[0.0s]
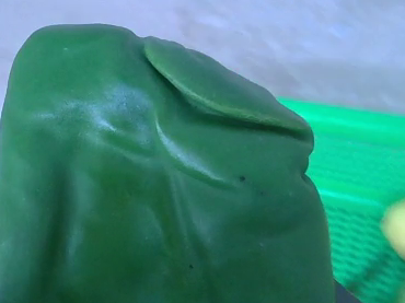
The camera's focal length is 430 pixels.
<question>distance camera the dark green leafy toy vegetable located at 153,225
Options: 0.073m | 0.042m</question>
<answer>0.073m</answer>
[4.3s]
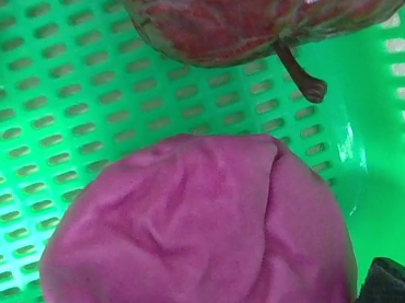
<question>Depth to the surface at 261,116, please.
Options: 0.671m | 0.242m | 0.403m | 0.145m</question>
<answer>0.145m</answer>
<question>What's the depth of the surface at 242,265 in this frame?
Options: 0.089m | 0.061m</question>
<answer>0.089m</answer>
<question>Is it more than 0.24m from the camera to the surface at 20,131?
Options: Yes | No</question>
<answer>No</answer>
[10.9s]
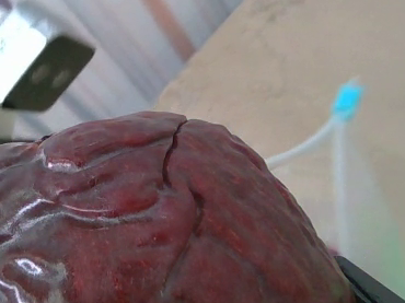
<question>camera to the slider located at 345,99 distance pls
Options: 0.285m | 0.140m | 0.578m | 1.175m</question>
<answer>0.578m</answer>
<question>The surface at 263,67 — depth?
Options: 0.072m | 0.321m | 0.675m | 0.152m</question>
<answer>0.675m</answer>
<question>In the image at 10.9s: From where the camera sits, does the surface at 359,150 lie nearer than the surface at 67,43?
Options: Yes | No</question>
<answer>No</answer>
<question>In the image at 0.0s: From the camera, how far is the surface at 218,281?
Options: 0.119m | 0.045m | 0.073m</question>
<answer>0.073m</answer>
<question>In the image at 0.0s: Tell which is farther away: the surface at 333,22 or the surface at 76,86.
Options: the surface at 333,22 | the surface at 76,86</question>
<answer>the surface at 333,22</answer>
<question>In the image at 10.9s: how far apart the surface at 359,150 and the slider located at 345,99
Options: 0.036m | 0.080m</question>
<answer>0.080m</answer>
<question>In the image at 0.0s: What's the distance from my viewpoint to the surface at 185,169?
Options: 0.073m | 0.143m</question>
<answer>0.073m</answer>
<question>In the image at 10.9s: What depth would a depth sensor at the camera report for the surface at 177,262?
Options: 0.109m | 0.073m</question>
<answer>0.073m</answer>
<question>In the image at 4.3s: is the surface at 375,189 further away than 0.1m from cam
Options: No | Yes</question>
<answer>Yes</answer>
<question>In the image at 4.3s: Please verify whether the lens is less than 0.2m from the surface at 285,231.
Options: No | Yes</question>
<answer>Yes</answer>
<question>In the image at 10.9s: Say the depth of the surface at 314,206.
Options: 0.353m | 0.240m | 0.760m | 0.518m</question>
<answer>0.518m</answer>
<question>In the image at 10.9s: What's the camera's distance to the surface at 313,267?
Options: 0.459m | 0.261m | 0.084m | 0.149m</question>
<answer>0.084m</answer>
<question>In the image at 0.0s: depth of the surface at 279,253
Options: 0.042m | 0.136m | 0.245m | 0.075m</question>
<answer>0.075m</answer>
